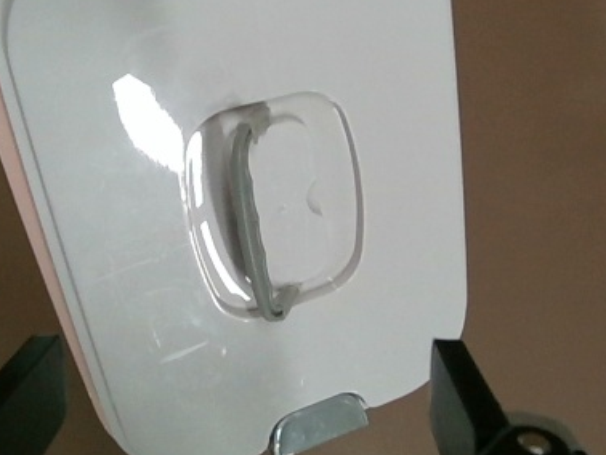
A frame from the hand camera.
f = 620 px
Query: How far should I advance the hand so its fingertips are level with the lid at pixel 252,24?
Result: Estimated 161 millimetres.
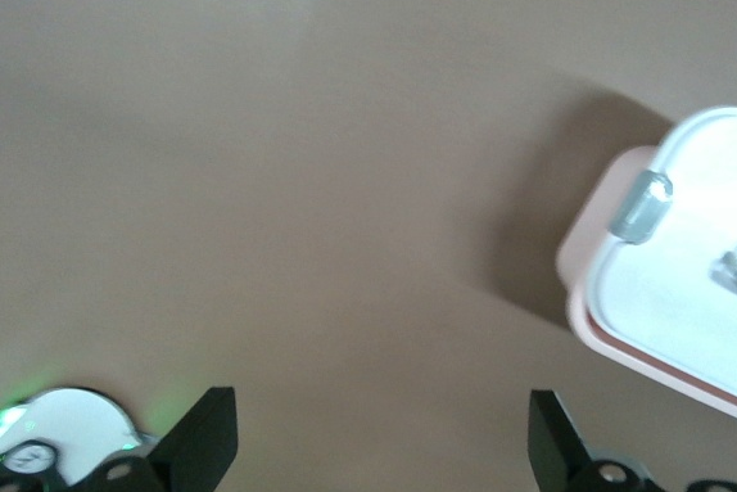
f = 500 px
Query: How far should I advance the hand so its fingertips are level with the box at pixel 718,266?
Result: Estimated 299 millimetres.
